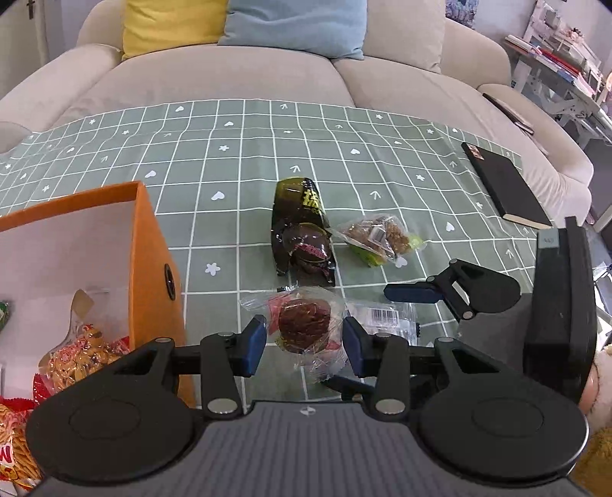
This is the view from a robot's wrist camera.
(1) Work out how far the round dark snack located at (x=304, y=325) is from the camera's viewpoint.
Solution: 14.1 cm
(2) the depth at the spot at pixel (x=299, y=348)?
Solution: 13.8 cm
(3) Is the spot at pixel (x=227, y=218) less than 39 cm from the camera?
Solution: yes
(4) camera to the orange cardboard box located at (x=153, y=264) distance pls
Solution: 15.2 cm
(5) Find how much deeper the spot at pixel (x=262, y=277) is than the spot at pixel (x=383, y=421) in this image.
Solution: 20.0 cm
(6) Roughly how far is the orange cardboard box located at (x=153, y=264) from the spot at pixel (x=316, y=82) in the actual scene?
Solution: 57.2 cm
